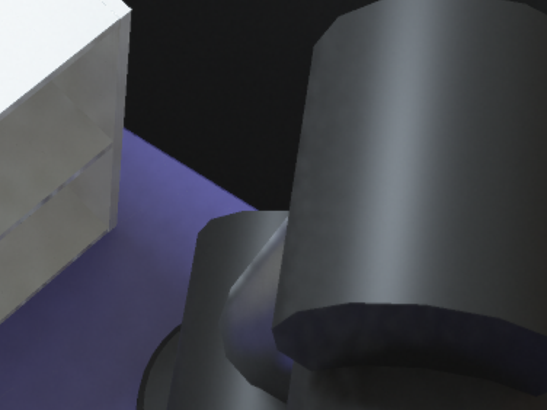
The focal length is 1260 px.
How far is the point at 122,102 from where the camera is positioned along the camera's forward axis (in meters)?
0.683

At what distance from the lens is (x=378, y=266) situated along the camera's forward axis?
16.11 inches

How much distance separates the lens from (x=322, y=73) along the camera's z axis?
1.540 ft

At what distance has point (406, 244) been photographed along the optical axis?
1.344 ft

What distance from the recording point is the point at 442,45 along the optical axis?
437 mm

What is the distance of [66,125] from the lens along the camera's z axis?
28.33 inches

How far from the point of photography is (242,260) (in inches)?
24.96
